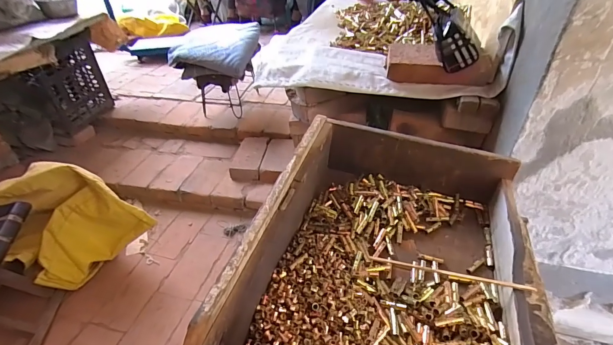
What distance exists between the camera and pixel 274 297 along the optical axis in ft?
1.423

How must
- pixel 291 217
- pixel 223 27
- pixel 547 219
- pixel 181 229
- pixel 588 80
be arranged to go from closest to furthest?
pixel 291 217, pixel 588 80, pixel 547 219, pixel 181 229, pixel 223 27

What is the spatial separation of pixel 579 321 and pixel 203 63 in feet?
4.510

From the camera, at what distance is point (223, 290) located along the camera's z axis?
1.120 feet

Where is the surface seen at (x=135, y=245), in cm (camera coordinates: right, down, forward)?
(-53.3, 22.9, 104.2)

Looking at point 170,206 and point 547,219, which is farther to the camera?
point 170,206

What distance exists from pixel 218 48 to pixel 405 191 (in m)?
0.964

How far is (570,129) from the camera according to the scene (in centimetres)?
60.8

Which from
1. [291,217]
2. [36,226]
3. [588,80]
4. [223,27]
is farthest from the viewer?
[223,27]

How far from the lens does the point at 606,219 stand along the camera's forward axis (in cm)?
69.4

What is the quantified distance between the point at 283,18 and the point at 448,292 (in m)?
2.304

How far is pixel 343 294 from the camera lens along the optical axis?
459 millimetres

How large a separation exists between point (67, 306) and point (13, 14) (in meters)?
0.958

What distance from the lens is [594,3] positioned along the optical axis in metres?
0.487

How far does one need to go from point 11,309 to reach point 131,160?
65.4 cm

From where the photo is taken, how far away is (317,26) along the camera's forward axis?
1.162 meters

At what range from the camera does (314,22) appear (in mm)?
1193

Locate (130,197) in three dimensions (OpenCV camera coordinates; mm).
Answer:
(-639, 92, 1209)

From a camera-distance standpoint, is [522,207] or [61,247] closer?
[522,207]

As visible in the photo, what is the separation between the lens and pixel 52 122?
1363 millimetres

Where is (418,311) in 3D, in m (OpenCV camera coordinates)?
(0.151, 0.187, 0.447)

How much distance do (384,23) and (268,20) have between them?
1.730 meters

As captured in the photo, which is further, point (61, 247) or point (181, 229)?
point (181, 229)
